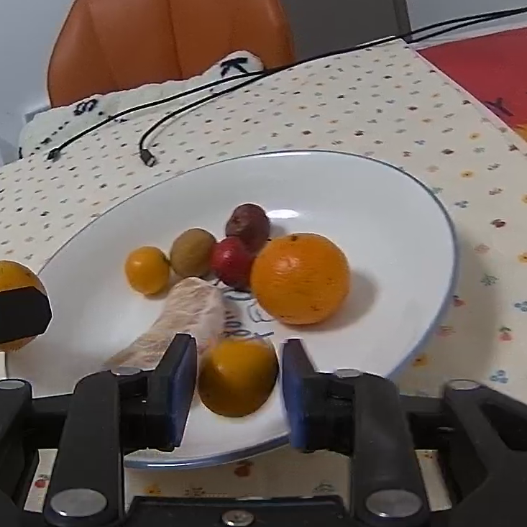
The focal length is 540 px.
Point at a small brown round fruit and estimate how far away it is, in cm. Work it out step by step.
Position in the image: (240, 369)
Endpoints: (238, 339), (238, 416)
Span in the image = 416 - 339 = 77 px
True span ≈ 1.9 cm
Distance from the camera = focal length * true span / span in the image = 540 * 1.9 / 77 = 13.3 cm
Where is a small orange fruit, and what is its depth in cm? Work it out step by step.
Position in the image: (300, 279)
Endpoints: (250, 279), (349, 279)
Span in the image = 349 - 250 = 99 px
True span ≈ 4.2 cm
Distance from the camera = focal length * true span / span in the image = 540 * 4.2 / 99 = 22.9 cm
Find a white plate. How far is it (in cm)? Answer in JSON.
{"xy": [392, 227], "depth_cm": 24.5}
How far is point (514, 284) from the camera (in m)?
0.219
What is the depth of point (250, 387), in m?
0.123
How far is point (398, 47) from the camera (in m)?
0.536
